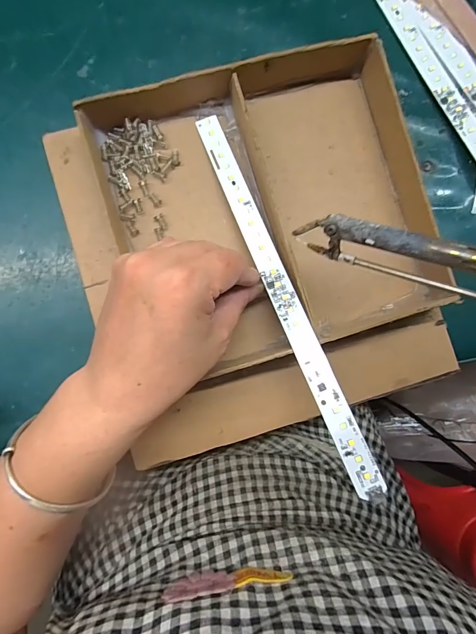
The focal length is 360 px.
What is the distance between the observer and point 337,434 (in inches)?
8.77

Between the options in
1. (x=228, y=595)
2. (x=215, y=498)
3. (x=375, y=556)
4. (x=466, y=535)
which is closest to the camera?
(x=228, y=595)

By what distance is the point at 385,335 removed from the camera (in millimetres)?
280

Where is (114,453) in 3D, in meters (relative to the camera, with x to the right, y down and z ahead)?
(-0.068, 0.075, 0.201)

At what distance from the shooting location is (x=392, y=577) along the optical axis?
0.696ft

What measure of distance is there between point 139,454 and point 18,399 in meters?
0.095

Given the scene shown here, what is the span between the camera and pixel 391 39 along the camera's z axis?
0.301m

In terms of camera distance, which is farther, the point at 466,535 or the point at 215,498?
the point at 466,535

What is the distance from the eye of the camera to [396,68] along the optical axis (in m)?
0.301

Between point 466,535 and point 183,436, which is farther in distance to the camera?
point 466,535

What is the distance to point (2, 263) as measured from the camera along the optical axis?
0.884 ft

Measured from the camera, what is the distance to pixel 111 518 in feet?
1.043

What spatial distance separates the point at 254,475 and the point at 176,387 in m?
0.153

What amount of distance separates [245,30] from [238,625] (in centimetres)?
39.9

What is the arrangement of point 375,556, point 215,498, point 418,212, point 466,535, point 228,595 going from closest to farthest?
point 228,595
point 375,556
point 418,212
point 215,498
point 466,535

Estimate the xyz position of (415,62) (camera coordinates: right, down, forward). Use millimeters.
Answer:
(149, -214, 300)

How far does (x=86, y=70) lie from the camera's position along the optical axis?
0.283 m

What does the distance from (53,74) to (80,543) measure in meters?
0.396

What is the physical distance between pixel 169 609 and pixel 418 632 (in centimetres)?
12.8

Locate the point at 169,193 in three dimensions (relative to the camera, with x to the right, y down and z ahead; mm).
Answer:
(-52, -95, 276)

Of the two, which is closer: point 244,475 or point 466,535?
point 244,475

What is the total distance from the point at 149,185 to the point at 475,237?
10.57 inches

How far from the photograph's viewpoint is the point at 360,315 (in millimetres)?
277
